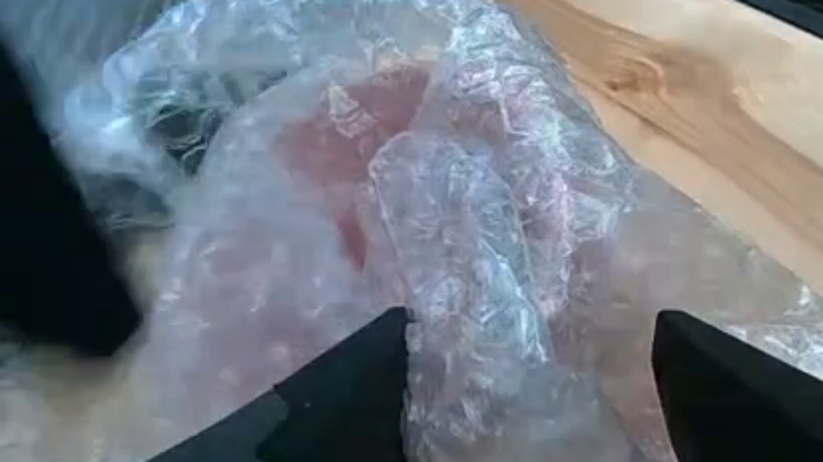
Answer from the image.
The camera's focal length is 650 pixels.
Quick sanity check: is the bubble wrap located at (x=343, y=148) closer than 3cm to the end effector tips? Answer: no
